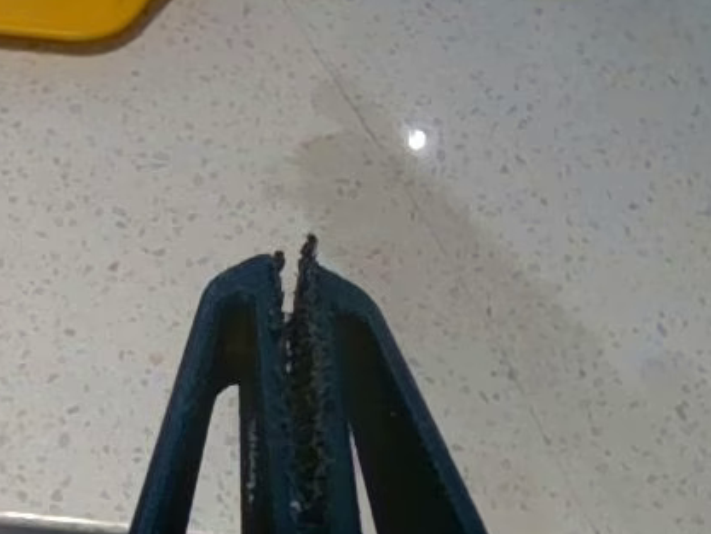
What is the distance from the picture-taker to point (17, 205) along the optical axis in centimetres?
38.2

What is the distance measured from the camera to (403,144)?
1.392ft

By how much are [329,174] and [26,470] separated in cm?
15.6

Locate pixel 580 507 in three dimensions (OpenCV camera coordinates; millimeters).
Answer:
(71, 79, 367)

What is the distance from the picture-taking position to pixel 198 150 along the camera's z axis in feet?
1.334

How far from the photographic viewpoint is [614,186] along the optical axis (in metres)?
0.432

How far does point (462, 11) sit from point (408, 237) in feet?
0.363

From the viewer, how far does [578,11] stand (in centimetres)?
47.2

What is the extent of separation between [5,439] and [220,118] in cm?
14.8

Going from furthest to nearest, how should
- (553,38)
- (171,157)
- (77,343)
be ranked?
(553,38) → (171,157) → (77,343)

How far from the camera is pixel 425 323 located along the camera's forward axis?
0.389 metres

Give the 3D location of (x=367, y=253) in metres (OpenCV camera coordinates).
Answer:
(0.002, -0.005, 0.399)

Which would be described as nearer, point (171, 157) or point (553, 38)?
point (171, 157)

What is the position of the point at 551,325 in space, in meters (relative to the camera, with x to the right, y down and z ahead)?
(0.066, 0.021, 0.398)

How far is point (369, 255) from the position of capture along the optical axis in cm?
39.9

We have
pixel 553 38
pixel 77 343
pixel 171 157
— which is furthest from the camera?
pixel 553 38

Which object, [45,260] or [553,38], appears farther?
[553,38]

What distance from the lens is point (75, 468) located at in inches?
13.35

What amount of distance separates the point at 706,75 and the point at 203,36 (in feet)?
0.655

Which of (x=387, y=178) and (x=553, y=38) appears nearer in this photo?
(x=387, y=178)

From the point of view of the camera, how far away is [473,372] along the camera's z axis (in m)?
0.383

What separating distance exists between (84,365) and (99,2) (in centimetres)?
15.7

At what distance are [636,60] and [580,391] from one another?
149mm
